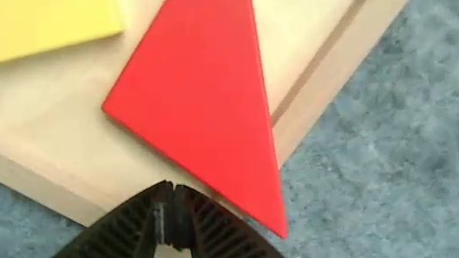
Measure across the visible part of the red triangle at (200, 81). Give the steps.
Actual size ≈ 4.4 cm
Edges: (108, 95), (261, 72)
Size in pixels = √((261 - 108)² + (95 - 72)²) = 155 px
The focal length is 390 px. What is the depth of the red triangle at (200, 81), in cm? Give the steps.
Depth = focal length × actual size / size in pixels = 390 × 4.4 / 155 = 11.1 cm
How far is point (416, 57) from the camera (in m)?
0.117
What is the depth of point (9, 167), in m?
0.123
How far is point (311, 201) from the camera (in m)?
0.133
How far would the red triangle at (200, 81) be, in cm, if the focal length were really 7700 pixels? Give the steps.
Depth = focal length × actual size / size in pixels = 7700 × 4.4 / 155 = 218.6 cm
